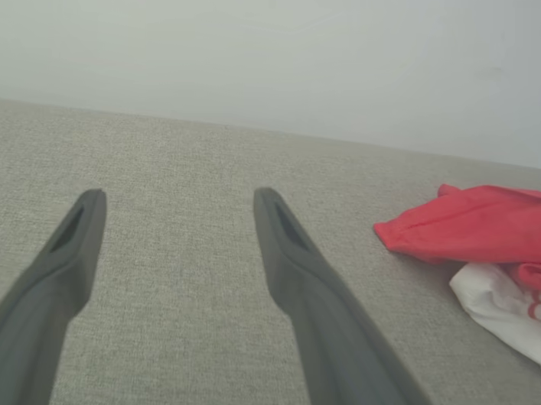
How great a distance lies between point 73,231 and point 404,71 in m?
0.645

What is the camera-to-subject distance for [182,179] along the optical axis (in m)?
0.315

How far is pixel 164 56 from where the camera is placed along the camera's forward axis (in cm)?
53.9

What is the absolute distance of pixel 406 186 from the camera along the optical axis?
399 millimetres

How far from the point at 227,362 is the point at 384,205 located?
21.3cm

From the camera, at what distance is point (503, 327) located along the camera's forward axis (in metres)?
0.270

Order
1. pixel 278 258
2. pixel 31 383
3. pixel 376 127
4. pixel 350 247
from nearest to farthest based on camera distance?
1. pixel 31 383
2. pixel 278 258
3. pixel 350 247
4. pixel 376 127

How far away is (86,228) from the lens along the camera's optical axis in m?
0.081

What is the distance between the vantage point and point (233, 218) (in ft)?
0.951

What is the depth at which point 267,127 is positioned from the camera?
2.122 ft

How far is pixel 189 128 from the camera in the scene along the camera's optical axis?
1.348 ft

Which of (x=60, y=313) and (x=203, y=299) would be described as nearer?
(x=60, y=313)

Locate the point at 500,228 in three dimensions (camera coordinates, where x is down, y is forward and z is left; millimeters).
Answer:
(18, 295, -158)

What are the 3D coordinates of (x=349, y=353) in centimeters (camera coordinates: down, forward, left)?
(2.5, 6.6, -1.2)

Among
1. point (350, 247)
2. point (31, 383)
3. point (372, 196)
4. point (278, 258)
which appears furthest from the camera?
point (372, 196)

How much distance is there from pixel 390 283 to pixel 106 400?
0.644 ft

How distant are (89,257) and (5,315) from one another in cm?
2.3

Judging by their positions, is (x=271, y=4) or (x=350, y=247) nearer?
(x=350, y=247)

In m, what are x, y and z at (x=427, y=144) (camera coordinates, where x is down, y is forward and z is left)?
(-0.106, 0.728, -0.275)

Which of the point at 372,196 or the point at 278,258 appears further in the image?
the point at 372,196

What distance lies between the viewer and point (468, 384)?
0.784 ft

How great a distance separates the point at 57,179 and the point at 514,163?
0.810m

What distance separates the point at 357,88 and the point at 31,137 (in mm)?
501
